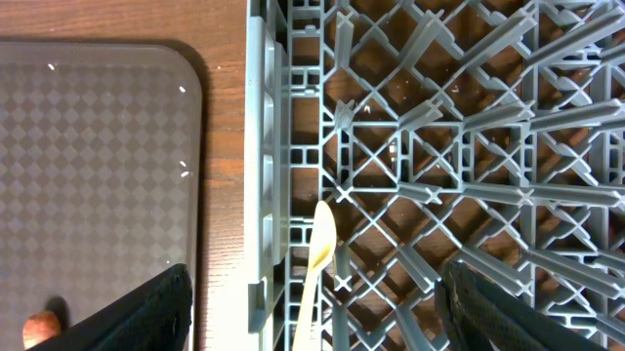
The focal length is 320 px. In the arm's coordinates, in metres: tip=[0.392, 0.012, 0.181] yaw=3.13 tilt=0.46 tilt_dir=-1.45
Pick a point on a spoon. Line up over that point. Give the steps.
Spoon: pixel (322, 248)
Where the gripper would land: (323, 224)
Error right in the picture: about -0.001 m
Error up in the picture: about -0.019 m
Picture right, in the arm's axes = (cos(yaw), sin(yaw)) = (cos(3.13), sin(3.13)) = (-1.000, 0.012)
Picture up, in the arm's axes = (-sin(yaw), cos(yaw)) = (-0.012, -1.000)
Move = error right * picture right + error up * picture up = -0.001 * (-1.000, 0.012) + (-0.019) * (-0.012, -1.000) = (0.001, 0.019) m
New position = tip + move = (0.392, 0.012) + (0.001, 0.019) = (0.393, 0.031) m
Length of the move = sqrt(0.001^2 + 0.019^2) = 0.019 m
Lined up before the move (within 0.02 m)? 0.019 < 0.02, so yes
